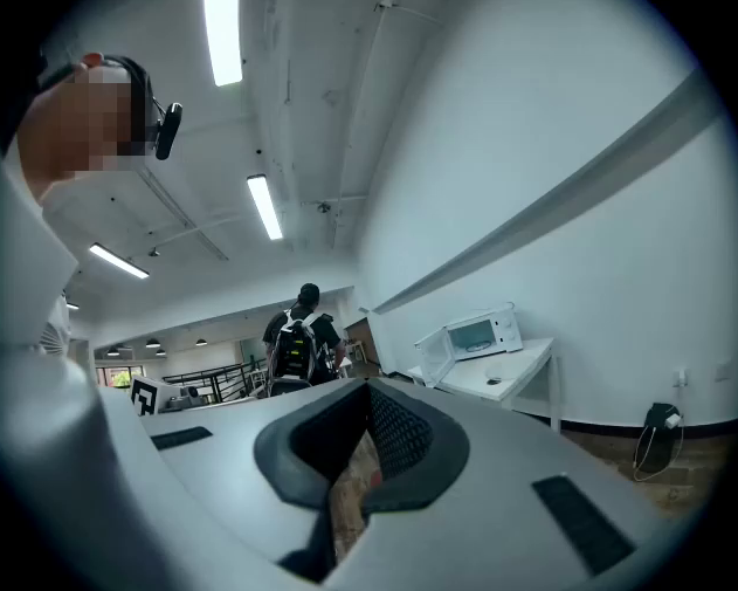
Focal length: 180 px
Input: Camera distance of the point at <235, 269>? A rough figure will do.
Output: Its depth is about 3.3 m.
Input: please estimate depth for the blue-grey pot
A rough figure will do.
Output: I can't tell, because I don't see any blue-grey pot.
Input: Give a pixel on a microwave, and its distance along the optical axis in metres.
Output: <476, 335>, 1.2 m
